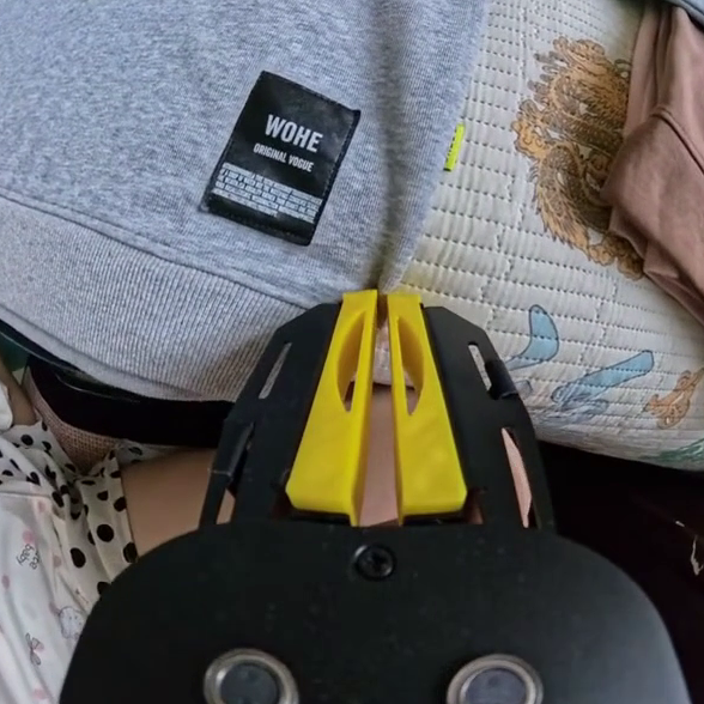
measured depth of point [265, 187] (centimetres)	16.1
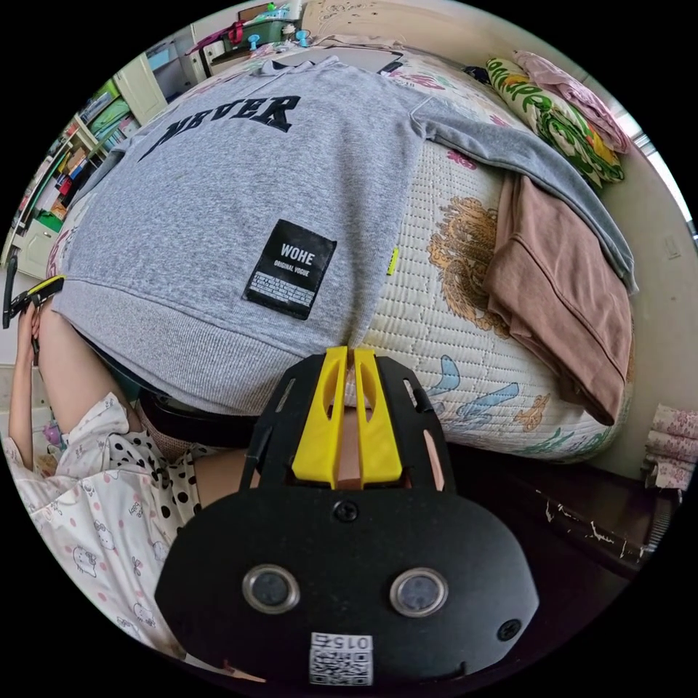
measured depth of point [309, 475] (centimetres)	6.0
